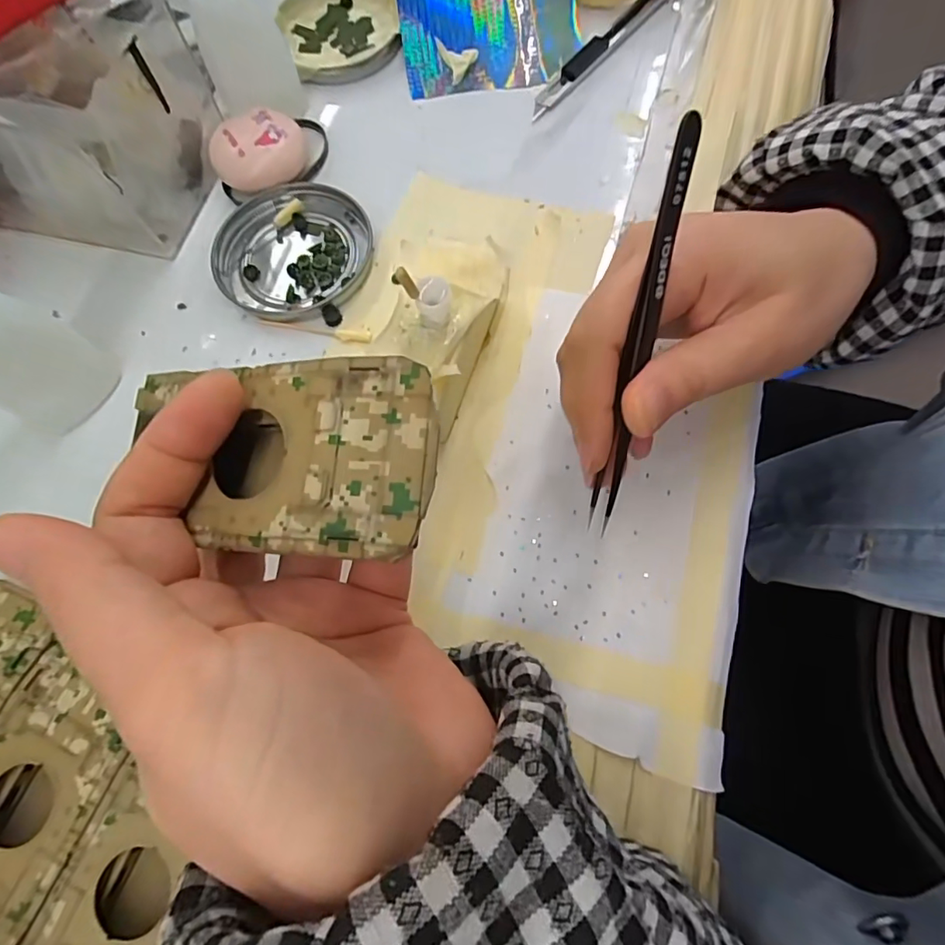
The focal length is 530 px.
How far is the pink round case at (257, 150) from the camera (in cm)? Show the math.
Opposite edges: (208, 150), (307, 150)
Real size: about 5.2 cm
Size in pixels = 307 - 208 = 99 px
Depth = focal length * real size / size in pixels = 530 * 5.2 / 99 = 27.8 cm
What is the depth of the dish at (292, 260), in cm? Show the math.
Opposite edges: (210, 250), (374, 250)
Real size: about 8.3 cm
Size in pixels = 374 - 210 = 164 px
Depth = focal length * real size / size in pixels = 530 * 8.3 / 164 = 26.8 cm
